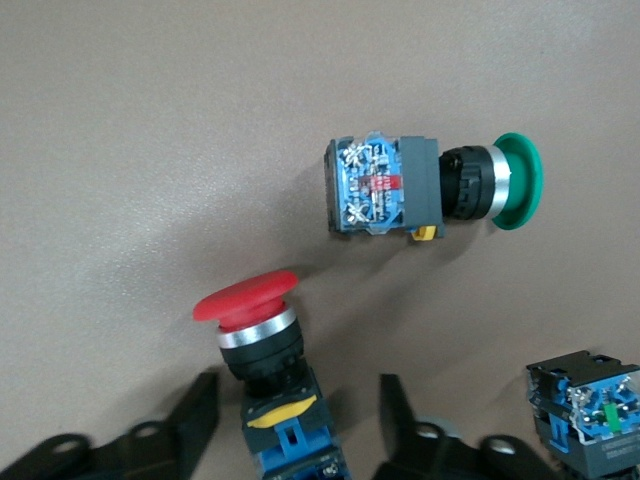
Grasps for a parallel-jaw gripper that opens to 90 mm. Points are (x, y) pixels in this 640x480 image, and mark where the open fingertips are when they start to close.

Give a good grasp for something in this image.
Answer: [[414, 122], [421, 263]]

